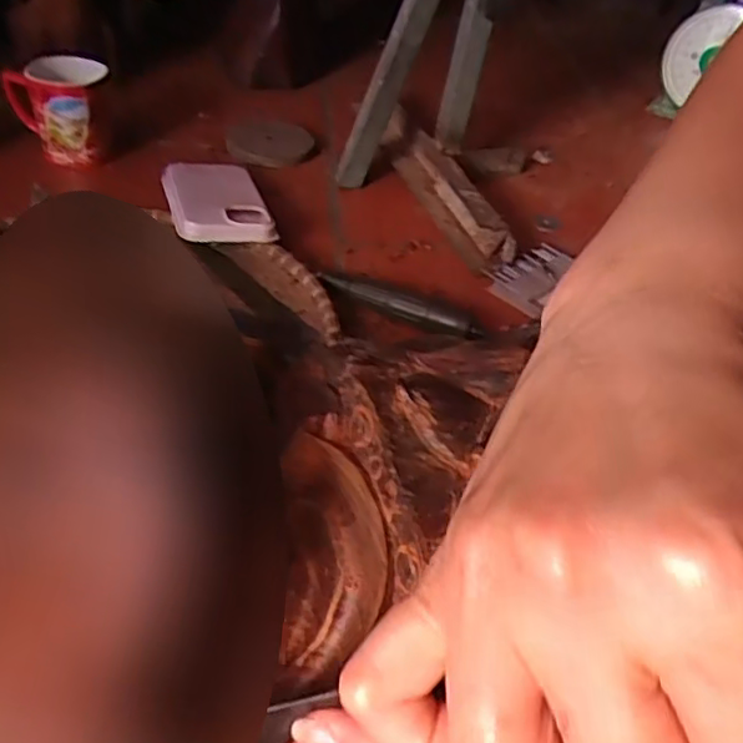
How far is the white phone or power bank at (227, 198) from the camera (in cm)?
69.7
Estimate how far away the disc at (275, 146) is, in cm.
82.2
